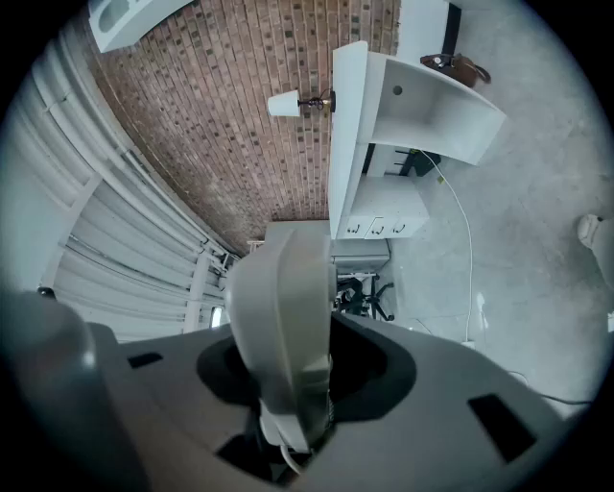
The Euclidean distance from the white desk at <351, 135> to the drawers at <379, 228> measures 29.1 inches.
From point <236, 209> to the black office chair at <374, 297> it is 78.6 inches.
Seen from the camera, of the white desk at <351, 135> and the black office chair at <374, 297> the further one is the black office chair.
Seen from the camera, the drawers at <379, 228> lies at a depth of 40.5 inches.
Point <294, 153> has a depth from the camera of 41.3 inches.
The camera sees point <378, 260> at a depth of 59.8 inches.
